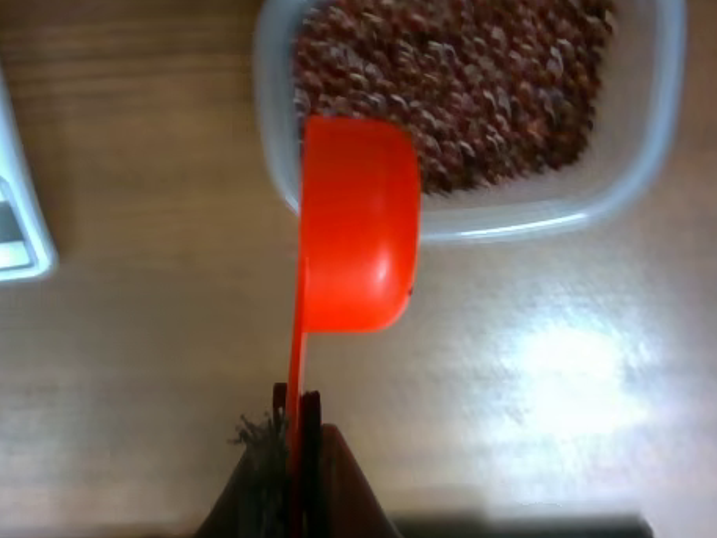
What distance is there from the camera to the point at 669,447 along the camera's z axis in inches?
13.88

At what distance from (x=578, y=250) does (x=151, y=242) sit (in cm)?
24.9

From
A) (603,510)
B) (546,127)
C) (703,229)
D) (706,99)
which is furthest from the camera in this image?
(603,510)

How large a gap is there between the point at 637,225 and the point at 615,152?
0.093m

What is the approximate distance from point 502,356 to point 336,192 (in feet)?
0.838

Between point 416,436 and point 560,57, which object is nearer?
point 560,57

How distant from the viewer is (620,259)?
1.011 ft

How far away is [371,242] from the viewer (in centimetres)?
10.1

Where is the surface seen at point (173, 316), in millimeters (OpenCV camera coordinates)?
(-116, 29, 308)

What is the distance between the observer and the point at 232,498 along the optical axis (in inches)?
2.53

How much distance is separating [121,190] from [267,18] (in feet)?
0.481

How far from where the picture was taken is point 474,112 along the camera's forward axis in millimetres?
234

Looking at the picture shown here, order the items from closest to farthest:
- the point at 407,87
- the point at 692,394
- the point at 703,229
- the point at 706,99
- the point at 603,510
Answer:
the point at 407,87
the point at 706,99
the point at 703,229
the point at 692,394
the point at 603,510

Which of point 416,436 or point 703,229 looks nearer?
point 703,229

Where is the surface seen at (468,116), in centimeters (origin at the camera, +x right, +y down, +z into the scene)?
(4.9, -6.8, 23.4)

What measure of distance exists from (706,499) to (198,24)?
0.439 meters

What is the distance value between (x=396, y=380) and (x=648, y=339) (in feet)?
0.504

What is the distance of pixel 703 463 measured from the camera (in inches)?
14.08

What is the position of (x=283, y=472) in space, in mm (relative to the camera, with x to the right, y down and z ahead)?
(-11, 30, 74)

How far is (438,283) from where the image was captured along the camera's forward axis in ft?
1.012

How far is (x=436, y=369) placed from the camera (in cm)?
32.7

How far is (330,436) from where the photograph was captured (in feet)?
0.281
